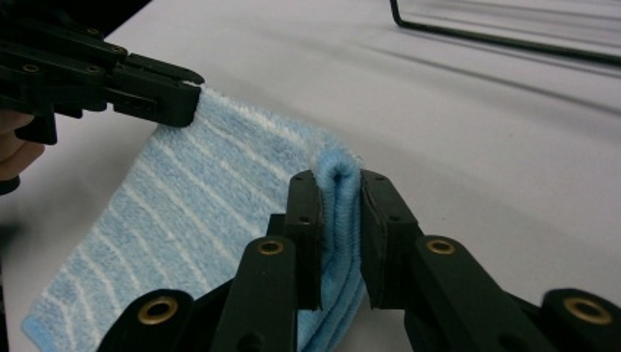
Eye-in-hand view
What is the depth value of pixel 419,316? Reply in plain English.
Approximately 3 inches.
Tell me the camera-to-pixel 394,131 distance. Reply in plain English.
Roughly 7 inches.
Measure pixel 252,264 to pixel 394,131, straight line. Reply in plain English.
About 5 inches apart.
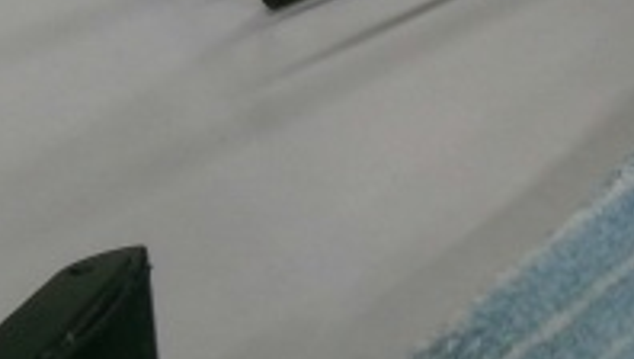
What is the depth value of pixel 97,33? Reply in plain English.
Approximately 9 inches.
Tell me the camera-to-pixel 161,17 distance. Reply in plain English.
Roughly 9 inches.
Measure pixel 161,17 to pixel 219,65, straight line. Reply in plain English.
About 1 inch apart.
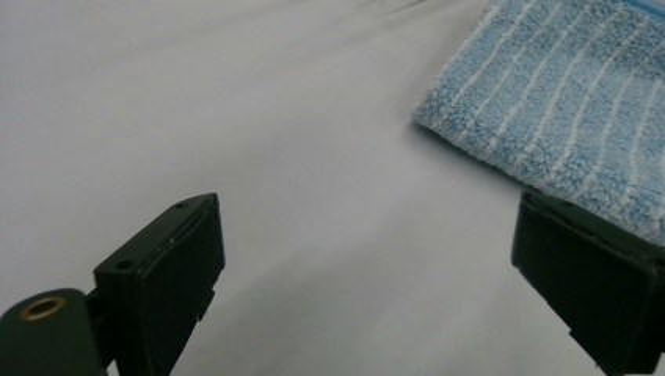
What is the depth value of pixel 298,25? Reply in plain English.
Approximately 9 inches.
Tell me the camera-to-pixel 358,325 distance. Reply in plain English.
Roughly 5 inches.
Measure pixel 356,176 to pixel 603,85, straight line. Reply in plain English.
About 6 inches apart.
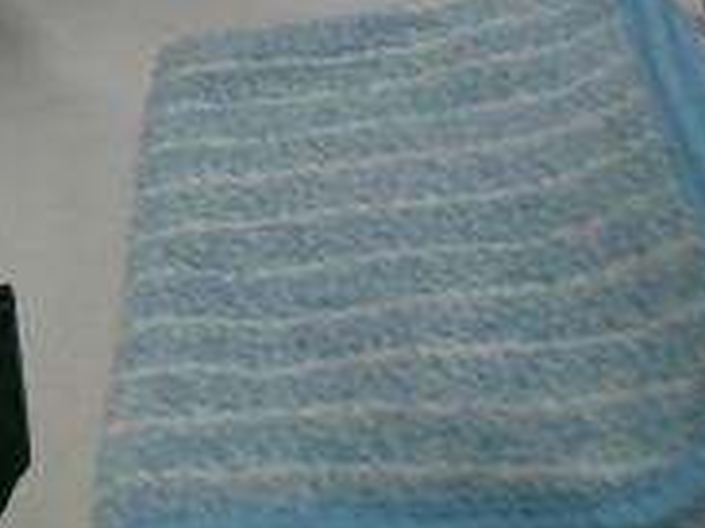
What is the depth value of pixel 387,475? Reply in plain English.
Approximately 6 inches.
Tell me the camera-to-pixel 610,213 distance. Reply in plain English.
Roughly 7 inches.
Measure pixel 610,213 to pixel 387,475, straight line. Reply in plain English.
About 3 inches apart.
